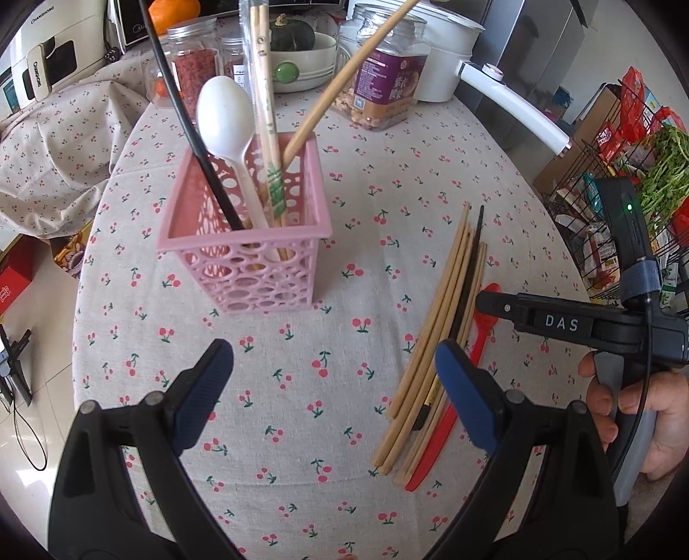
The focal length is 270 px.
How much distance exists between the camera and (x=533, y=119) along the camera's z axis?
25.1 cm

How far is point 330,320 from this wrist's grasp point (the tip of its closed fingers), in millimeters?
62

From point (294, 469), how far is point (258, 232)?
0.501 ft

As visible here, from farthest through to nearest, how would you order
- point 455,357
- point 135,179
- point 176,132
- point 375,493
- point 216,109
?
point 176,132 > point 135,179 > point 375,493 > point 216,109 > point 455,357

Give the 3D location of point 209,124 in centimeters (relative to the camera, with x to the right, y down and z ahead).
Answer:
(-6.7, -7.9, 11.7)

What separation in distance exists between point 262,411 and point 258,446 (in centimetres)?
2.6

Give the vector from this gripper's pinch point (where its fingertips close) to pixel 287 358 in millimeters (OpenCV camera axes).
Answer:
(-31, 26, 45)

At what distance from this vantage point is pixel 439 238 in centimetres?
24.0

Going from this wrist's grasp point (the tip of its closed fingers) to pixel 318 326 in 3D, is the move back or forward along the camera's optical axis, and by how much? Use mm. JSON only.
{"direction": "forward", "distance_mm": 59}

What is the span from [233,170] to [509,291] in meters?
0.264

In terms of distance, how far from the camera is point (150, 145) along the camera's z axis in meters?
0.256

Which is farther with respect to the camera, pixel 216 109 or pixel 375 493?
pixel 375 493

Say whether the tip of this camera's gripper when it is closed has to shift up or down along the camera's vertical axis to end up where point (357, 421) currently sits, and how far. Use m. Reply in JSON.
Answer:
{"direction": "down", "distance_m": 0.069}

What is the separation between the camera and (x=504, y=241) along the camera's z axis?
252 millimetres

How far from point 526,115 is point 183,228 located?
43.4cm

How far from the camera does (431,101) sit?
1.144 ft

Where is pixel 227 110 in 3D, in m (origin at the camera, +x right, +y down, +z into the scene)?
(-0.057, -0.086, 0.115)

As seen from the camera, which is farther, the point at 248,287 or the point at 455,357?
the point at 248,287

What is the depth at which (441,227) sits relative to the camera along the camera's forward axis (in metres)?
0.248

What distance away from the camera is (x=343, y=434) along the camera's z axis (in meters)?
0.155

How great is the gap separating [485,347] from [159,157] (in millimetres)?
399

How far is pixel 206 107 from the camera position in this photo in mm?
113

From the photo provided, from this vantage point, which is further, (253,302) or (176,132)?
(176,132)

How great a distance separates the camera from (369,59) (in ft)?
0.728

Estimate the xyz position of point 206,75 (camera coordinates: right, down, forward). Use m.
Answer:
(-0.145, -0.224, 0.217)

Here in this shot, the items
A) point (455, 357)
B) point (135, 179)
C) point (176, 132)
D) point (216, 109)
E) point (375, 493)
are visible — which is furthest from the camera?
point (176, 132)

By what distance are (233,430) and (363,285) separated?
0.480ft
